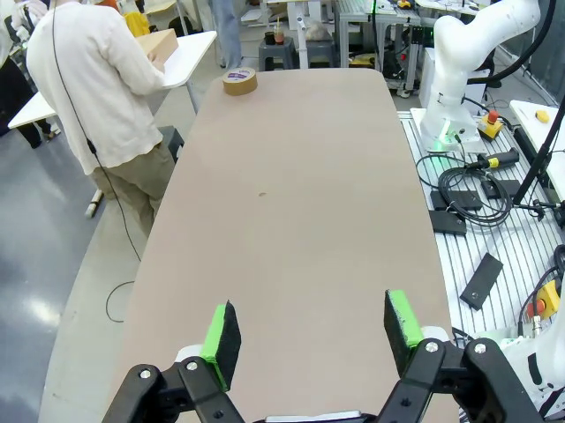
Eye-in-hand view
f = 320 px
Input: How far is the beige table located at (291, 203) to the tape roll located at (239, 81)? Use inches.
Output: 19.8
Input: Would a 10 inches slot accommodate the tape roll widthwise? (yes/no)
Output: Yes
